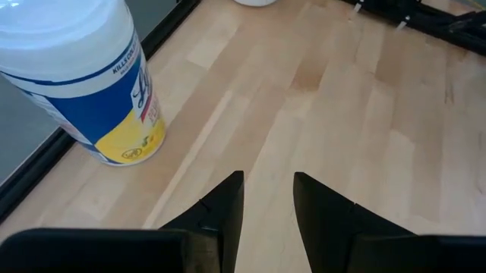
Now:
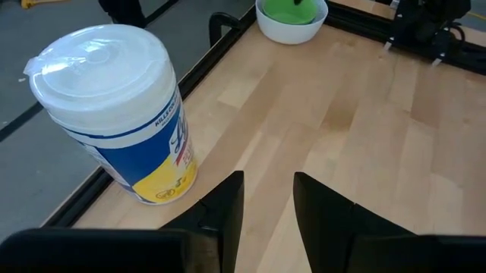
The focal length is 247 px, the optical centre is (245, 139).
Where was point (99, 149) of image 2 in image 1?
[49, 99]
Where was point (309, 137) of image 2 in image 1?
[278, 97]
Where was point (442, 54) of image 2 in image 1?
[407, 18]
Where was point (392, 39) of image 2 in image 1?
[362, 0]
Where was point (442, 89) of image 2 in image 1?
[404, 52]
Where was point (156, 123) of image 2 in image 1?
[113, 71]
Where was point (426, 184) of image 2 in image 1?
[385, 140]
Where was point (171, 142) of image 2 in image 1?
[133, 95]
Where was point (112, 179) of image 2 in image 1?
[73, 139]
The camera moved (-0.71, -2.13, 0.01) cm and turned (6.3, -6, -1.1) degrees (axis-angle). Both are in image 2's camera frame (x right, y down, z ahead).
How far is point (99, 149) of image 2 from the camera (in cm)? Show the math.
Same point in image 1: (49, 99)
Lens distortion: small
Corrected for the turn = (49, 99) rotated by (-6.3, 6, 1.1) degrees = (90, 125)
Parallax in y = 125 - 149 = -24 px
Pixels from centre = 125 - 139 = -14 px
Depth = (focal length · move down - pixels from centre · move ahead) / parallax = (247 · (-2.13) - (-14) · 0.01) / (-24) = (-526.11 - (-0.14)) / (-24) = -525.97 / (-24) = 21.9 cm
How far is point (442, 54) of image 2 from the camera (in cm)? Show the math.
Same point in image 1: (407, 18)
Lens distortion: small
Corrected for the turn = (407, 18) rotated by (-6.3, 6, 1.1) degrees = (440, 46)
Parallax in y = 46 - 54 = -8 px, too small to triangulate
Depth by eye ≈ 52.7 cm
